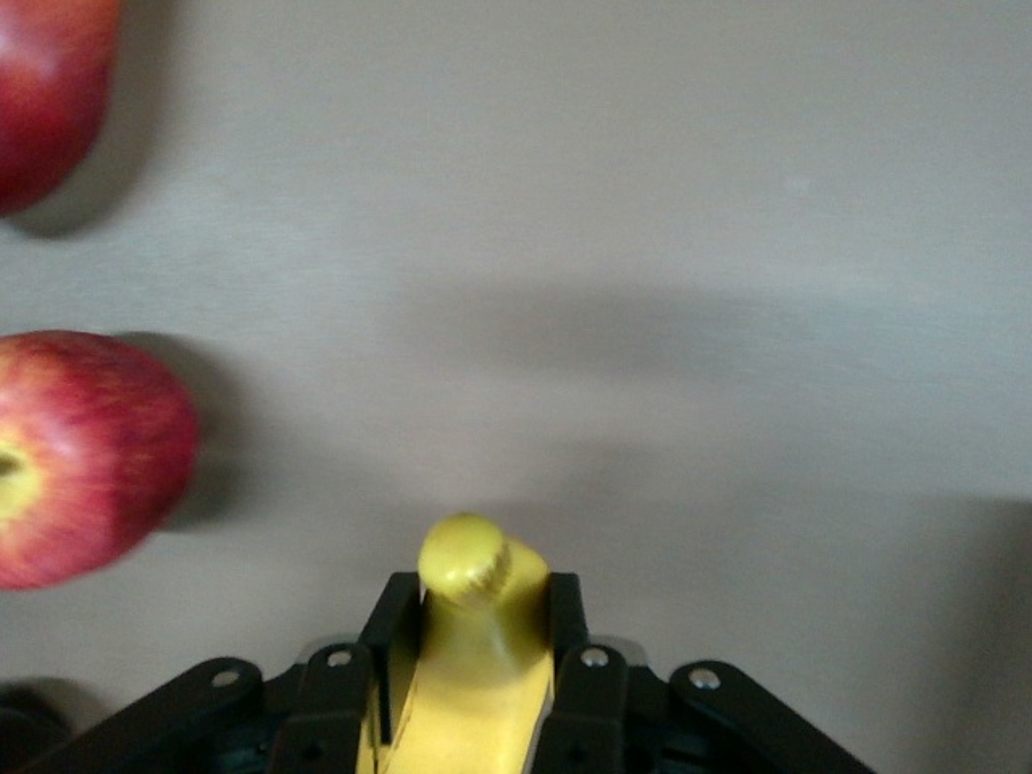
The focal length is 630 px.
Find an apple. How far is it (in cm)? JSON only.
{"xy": [99, 420], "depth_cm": 15.9}
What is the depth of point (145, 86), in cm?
20.0
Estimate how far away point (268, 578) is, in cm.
22.7
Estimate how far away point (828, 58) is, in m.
0.22
